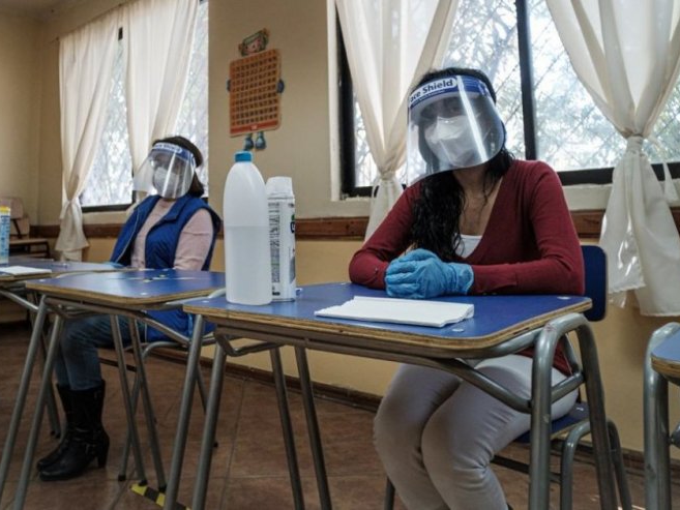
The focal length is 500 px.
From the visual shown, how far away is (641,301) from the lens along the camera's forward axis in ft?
5.25

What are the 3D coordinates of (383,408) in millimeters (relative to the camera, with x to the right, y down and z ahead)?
(86, 311, 1027)

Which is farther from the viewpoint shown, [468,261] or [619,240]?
[619,240]

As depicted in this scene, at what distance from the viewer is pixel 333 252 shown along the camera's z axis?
2.37 m

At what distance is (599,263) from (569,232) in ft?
0.58

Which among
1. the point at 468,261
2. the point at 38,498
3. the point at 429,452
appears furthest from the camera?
the point at 38,498

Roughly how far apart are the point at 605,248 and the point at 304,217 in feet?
4.30

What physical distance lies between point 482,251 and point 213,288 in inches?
23.7

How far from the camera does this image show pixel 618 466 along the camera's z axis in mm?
981

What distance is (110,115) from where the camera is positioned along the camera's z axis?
3.73 meters

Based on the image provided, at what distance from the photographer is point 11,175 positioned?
416 centimetres

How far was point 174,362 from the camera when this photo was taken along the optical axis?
3.01m

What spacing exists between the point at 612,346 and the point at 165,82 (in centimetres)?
276

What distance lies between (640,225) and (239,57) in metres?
2.12

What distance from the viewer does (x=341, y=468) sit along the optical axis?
168 cm

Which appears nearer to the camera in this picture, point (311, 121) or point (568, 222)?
point (568, 222)

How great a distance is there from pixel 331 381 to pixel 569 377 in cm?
159

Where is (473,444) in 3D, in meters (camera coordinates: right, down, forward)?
(0.22, 0.32, 0.87)

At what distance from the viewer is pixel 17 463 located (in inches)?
64.6

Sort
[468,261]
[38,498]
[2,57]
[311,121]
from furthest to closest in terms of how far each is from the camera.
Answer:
1. [2,57]
2. [311,121]
3. [38,498]
4. [468,261]

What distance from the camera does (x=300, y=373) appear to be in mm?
1209

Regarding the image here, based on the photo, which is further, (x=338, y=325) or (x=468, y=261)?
(x=468, y=261)

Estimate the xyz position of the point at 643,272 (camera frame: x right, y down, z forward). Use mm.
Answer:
(902, 53, 1579)
